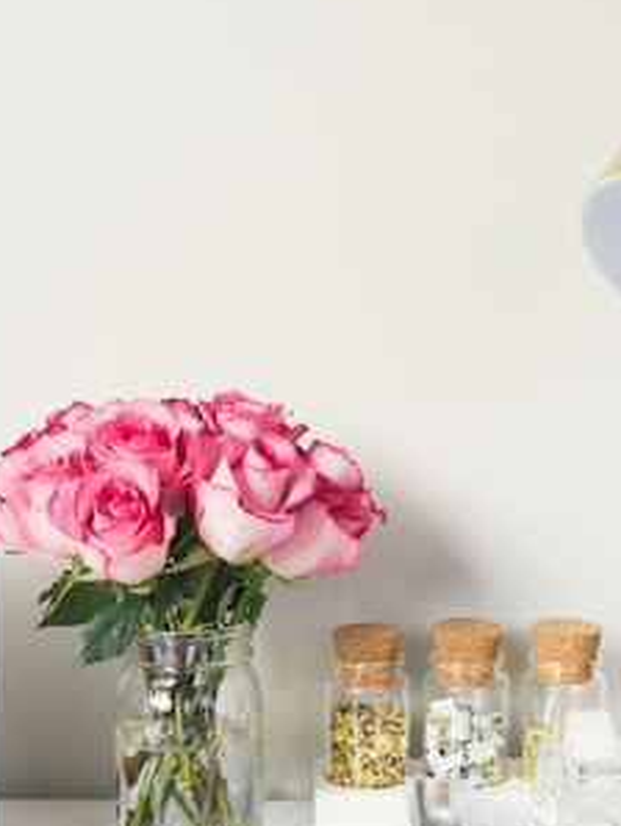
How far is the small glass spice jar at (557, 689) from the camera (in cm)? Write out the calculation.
Edges: (533, 623), (532, 777)
True size ≈ 9.8 cm
Apparent size = √((533 - 532)² + (777 - 623)²) = 154 px
Focal length ≈ 1840 px
Depth = focal length × true size / apparent size = 1840 × 9.8 / 154 = 117.1 cm
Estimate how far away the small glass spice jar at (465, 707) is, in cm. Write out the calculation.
Edges: (456, 617), (451, 798)
True size ≈ 11.7 cm
Apparent size = √((456 - 451)² + (798 - 617)²) = 181 px
Depth = focal length × true size / apparent size = 1840 × 11.7 / 181 = 118.9 cm
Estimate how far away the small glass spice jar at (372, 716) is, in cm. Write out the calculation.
Edges: (370, 622), (366, 790)
True size ≈ 10.9 cm
Apparent size = √((370 - 366)² + (790 - 622)²) = 168 px
Depth = focal length × true size / apparent size = 1840 × 10.9 / 168 = 119.4 cm
